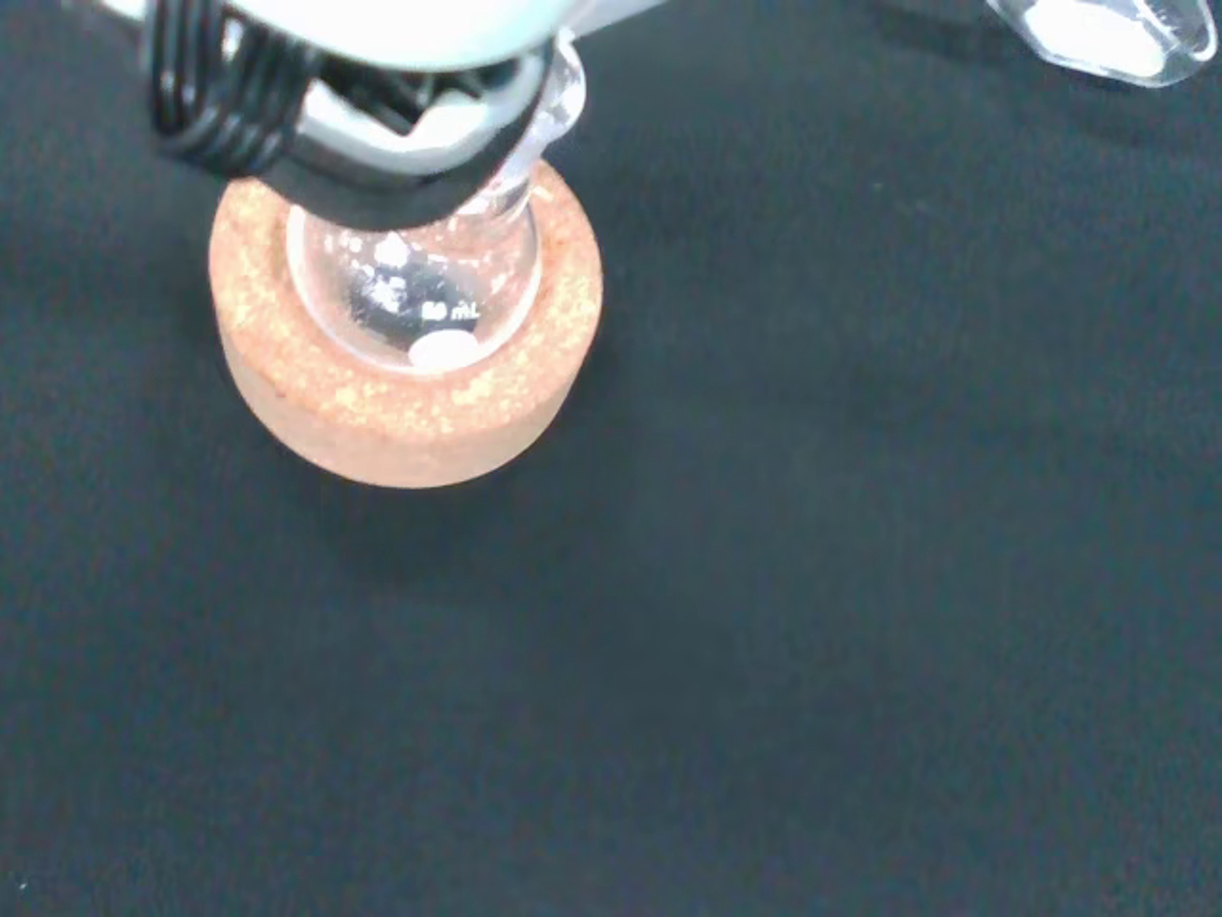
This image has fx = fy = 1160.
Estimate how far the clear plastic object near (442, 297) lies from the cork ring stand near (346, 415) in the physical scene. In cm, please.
2.9 cm
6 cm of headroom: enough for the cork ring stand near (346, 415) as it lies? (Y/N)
Y
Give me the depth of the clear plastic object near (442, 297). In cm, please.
22.4 cm
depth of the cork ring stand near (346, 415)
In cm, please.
22.3 cm
